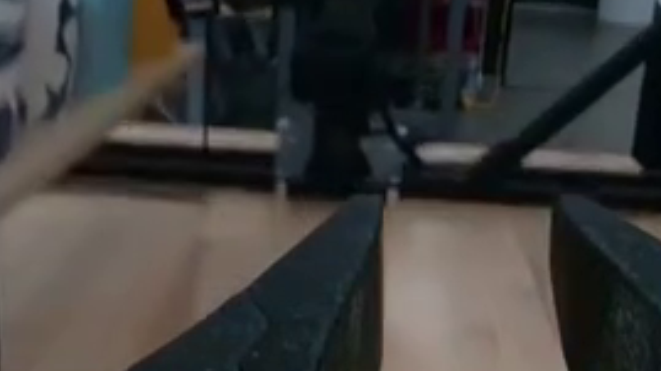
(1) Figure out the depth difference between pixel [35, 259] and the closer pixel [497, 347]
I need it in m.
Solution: 0.092 m
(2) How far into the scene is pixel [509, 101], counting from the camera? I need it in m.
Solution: 4.077 m
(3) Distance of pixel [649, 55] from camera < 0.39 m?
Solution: no
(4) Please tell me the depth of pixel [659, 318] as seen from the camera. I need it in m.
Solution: 0.071 m
